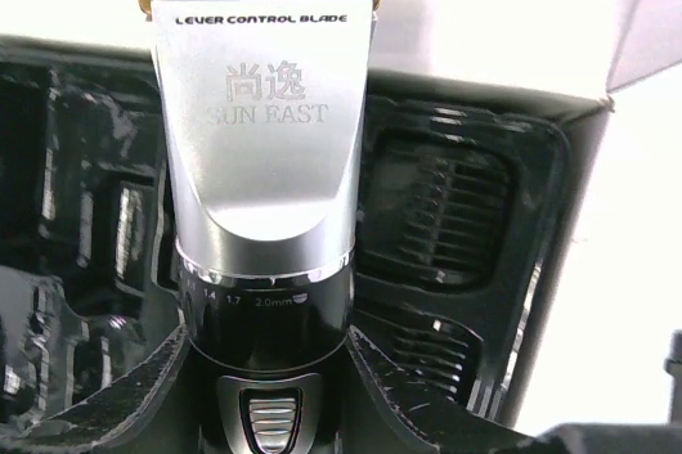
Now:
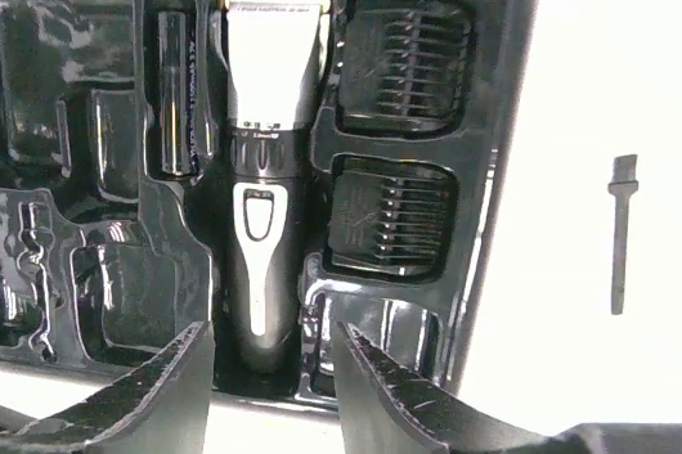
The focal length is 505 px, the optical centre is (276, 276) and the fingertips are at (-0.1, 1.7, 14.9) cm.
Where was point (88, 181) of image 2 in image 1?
[103, 272]
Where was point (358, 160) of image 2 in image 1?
[370, 304]
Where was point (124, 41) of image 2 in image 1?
[158, 138]
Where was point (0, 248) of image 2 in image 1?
[7, 327]
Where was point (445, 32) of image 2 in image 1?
[482, 185]
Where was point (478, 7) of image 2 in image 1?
[518, 164]
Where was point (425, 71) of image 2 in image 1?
[455, 222]
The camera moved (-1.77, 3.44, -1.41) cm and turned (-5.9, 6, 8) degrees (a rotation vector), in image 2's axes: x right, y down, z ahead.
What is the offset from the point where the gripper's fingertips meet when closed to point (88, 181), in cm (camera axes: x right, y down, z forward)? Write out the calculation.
Match in image 1: (103, 272)
Lens distortion: small
Corrected for the turn = (103, 272) rotated by (5.9, -6, -8) degrees = (38, 248)
Parallax in y = 248 - 181 = 67 px
Pixels from centre = 248 - 276 = -28 px
Depth = (focal length × move down - pixels from centre × move ahead) / parallax = (505 × 3.44 - (-28) × (-1.41)) / 67 = (1737.2 - 39.48) / 67 = 1697.72 / 67 = 25.3 cm
Right of the camera = (x - centre x) × depth / focal length = (88 - 276) × 25.3 / 505 = -9.4 cm
Down from the camera = (y - centre y) × depth / focal length = (181 - 276) × 25.3 / 505 = -4.8 cm
Offset = (right, down, depth) - fingertips = (-9.4, -4.8, 25.3) - (-0.1, 1.7, 14.9) = (-9.3, -6.5, 10.4) cm
If I closed now, would that point be between the fingertips? no
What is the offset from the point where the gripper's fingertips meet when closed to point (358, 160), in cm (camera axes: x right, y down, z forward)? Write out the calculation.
Match in image 1: (370, 304)
Lens distortion: small
Corrected for the turn = (370, 304) rotated by (5.9, -6, -8) degrees = (316, 243)
Parallax in y = 243 - 160 = 83 px
Pixels from centre = 243 - 276 = -33 px
Depth = (focal length × move down - pixels from centre × move ahead) / parallax = (505 × 3.44 - (-33) × (-1.41)) / 83 = (1737.2 - 46.53) / 83 = 1690.67 / 83 = 20.4 cm
Right of the camera = (x - centre x) × depth / focal length = (358 - 276) × 20.4 / 505 = 3.3 cm
Down from the camera = (y - centre y) × depth / focal length = (160 - 276) × 20.4 / 505 = -4.7 cm
Offset = (right, down, depth) - fingertips = (3.3, -4.7, 20.4) - (-0.1, 1.7, 14.9) = (3.4, -6.4, 5.5) cm
If I closed now, would that point be between the fingertips? no
